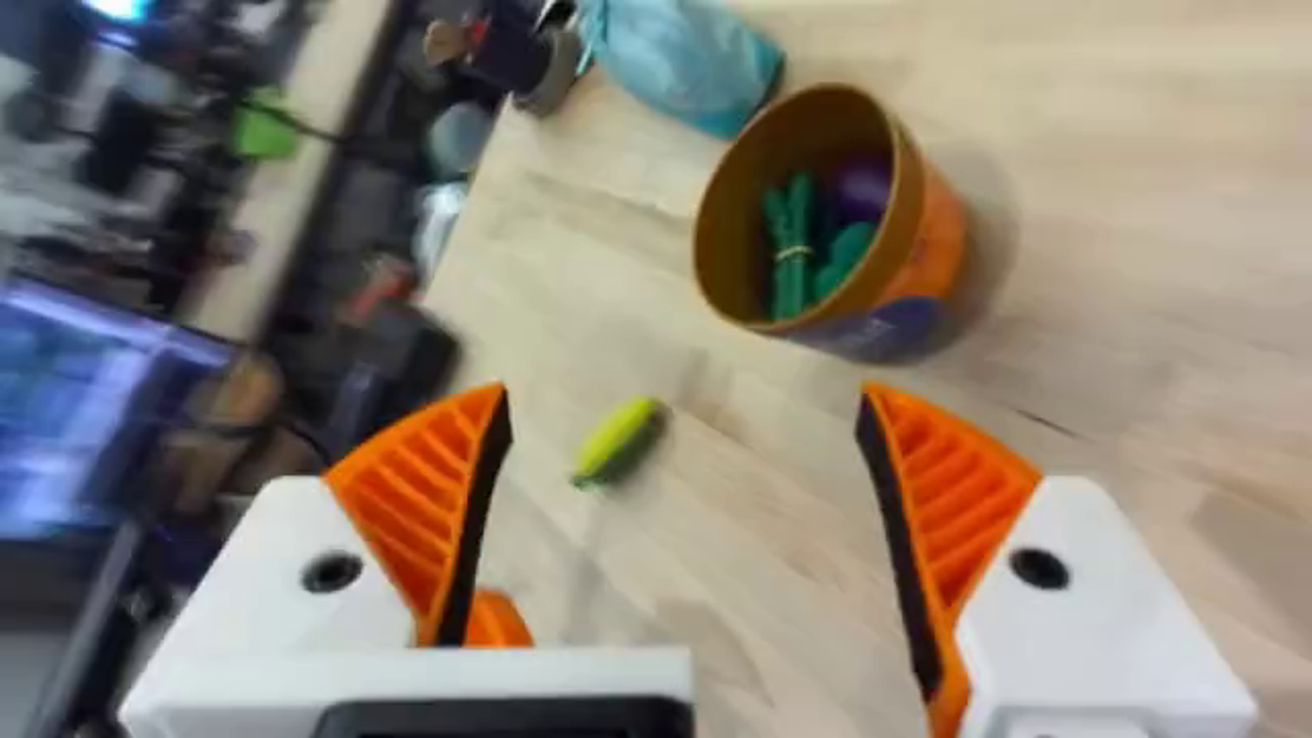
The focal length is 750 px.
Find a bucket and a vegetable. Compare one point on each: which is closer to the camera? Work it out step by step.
Bucket: pixel (833, 216), depth ~ 44.8 cm
Vegetable: pixel (613, 435), depth ~ 57.0 cm
Compare the depths: 44.8 < 57.0
Answer: bucket
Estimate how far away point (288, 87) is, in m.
2.978
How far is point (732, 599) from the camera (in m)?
0.482
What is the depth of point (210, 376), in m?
1.457
